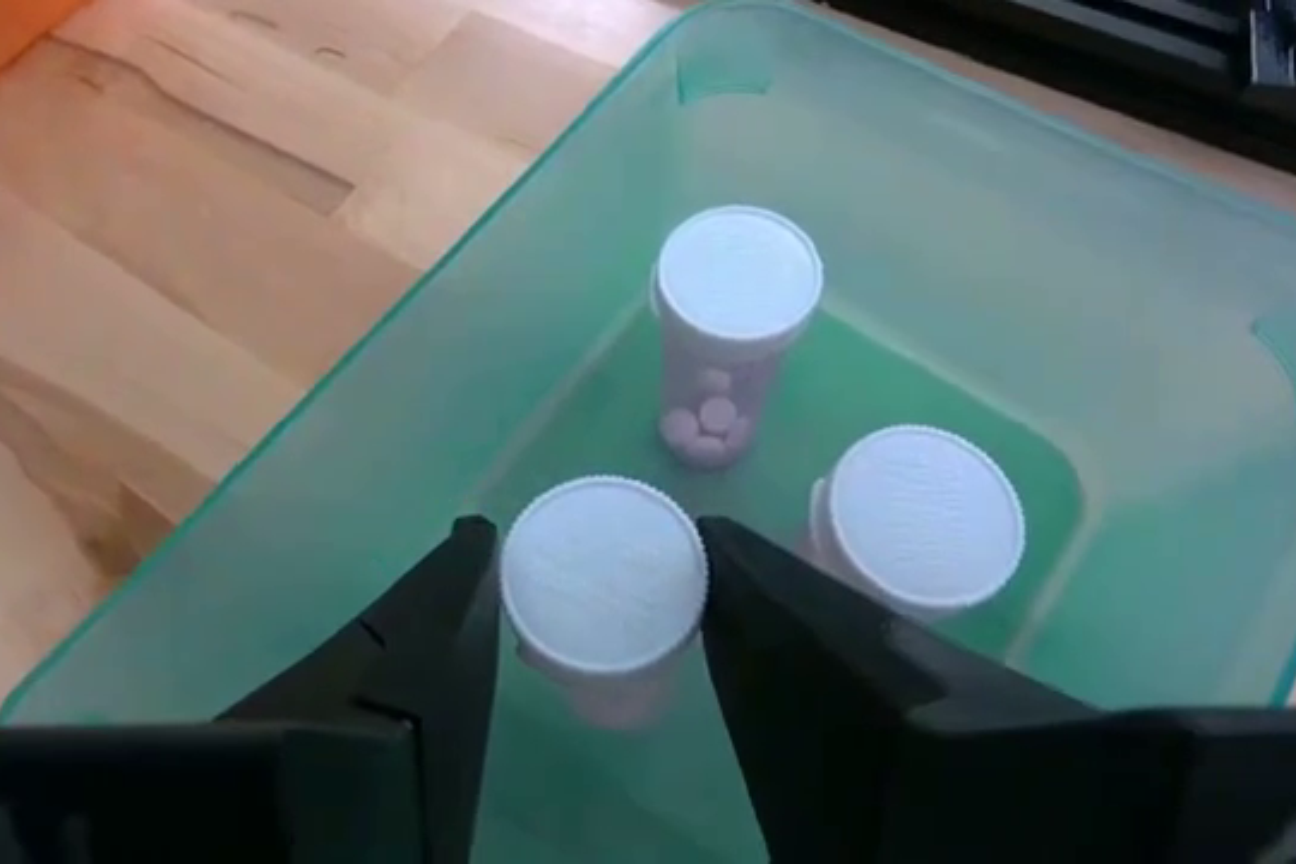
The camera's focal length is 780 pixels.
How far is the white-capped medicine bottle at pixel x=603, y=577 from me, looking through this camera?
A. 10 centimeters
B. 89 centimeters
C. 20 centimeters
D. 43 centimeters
A
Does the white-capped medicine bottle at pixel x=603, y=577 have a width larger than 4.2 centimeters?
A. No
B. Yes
A
